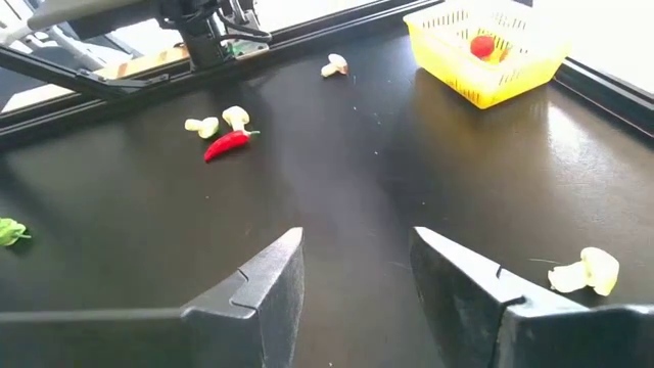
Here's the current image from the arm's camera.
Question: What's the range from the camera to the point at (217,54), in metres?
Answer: Around 0.463 m

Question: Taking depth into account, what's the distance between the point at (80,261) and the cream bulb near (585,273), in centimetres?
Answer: Around 39.8 cm

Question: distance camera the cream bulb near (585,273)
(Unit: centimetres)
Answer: Around 20.5 cm

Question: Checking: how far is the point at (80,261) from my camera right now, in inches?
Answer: Around 11.7 in

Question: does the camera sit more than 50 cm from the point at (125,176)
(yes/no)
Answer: No

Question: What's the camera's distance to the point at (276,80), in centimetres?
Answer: Around 46.1 cm

